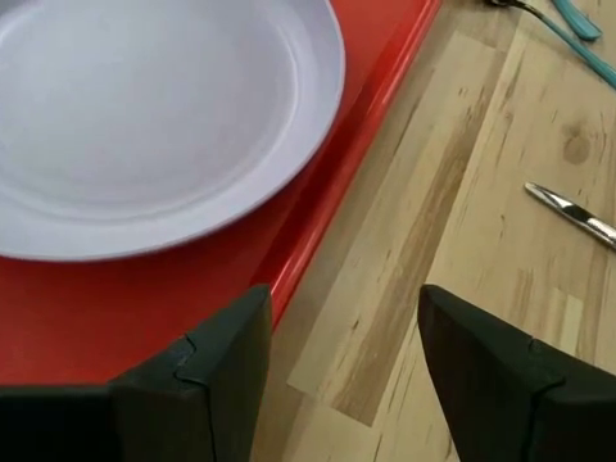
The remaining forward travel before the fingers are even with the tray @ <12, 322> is 6.3 centimetres.
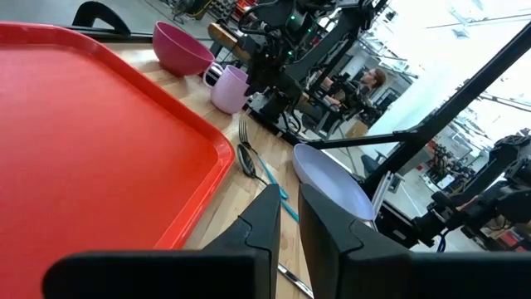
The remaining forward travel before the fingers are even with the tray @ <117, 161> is 19.8 centimetres.
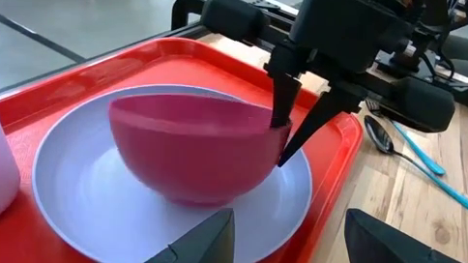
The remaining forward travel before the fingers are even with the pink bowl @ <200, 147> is 10.7 centimetres.
